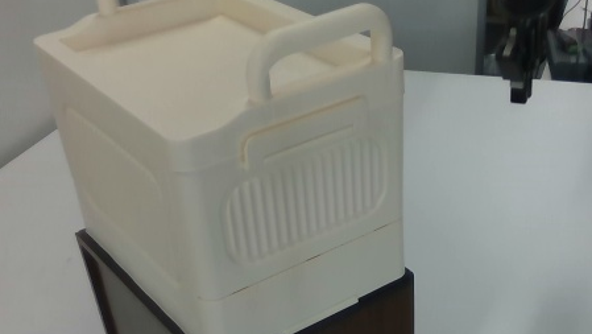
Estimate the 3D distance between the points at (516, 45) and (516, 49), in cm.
0.6
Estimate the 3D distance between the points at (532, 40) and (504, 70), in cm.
4.9
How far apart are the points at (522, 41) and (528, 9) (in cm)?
4.1
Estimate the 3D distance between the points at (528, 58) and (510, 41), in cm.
4.4
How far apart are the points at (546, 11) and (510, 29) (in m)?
0.046
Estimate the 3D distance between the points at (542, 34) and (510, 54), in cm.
10.6
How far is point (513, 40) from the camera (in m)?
0.986
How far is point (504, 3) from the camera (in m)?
0.971
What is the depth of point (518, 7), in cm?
96.4
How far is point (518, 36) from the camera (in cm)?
98.2
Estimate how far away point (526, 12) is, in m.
0.966
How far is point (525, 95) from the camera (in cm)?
106.0
